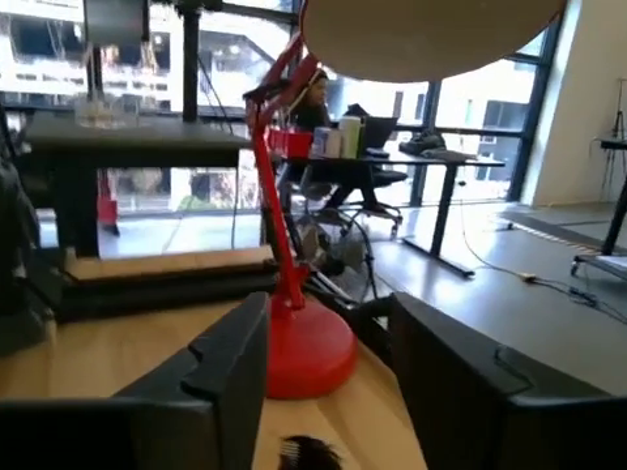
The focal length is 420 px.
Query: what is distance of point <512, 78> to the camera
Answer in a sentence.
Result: Seen from the camera, point <512, 78> lies at a depth of 15.0 feet.
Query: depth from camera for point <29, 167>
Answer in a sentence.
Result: Point <29, 167> sits 2.5 feet from the camera.
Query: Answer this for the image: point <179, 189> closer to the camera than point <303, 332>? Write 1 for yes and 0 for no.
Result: 0
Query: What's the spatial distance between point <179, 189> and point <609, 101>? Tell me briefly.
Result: Straight-line distance, point <179, 189> to point <609, 101>: 15.3 feet.
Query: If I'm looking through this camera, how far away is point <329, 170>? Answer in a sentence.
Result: The image puts point <329, 170> at a depth of 9.1 feet.
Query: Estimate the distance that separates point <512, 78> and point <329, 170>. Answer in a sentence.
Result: The estimated distance from point <329, 170> to point <512, 78> is 9.8 feet.
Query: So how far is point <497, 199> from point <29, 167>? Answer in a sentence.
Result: The estimated distance from point <29, 167> to point <497, 199> is 16.6 feet.
